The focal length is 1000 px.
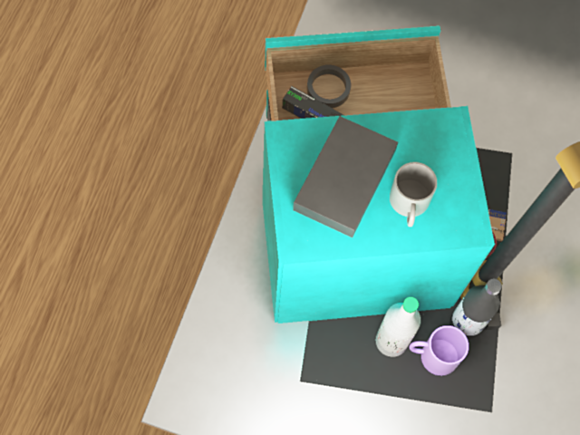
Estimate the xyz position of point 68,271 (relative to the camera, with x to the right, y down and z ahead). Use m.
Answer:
(-0.700, 0.170, 3.144)

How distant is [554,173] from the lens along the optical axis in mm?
2512

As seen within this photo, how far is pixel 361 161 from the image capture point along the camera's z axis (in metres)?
1.980

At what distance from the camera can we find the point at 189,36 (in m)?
3.474

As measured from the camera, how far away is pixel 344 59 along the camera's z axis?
2226 mm

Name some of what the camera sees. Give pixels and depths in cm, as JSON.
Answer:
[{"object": "mug", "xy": [443, 349], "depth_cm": 232.9}, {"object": "bottle", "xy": [477, 309], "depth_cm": 215.7}]

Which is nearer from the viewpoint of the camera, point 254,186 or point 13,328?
point 254,186

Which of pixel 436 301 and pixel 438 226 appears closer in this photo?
pixel 438 226

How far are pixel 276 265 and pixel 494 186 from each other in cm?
72.7

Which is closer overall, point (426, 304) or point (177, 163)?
point (426, 304)

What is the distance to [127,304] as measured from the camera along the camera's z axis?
3112 mm

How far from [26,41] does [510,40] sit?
5.579ft

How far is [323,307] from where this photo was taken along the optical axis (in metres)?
2.255

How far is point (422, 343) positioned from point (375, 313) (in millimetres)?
157

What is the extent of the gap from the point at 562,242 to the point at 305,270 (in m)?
0.784

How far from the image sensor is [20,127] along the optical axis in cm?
332.2

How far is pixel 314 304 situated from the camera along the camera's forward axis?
222.6 centimetres

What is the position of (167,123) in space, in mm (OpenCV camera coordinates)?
(-413, -315, 3347)
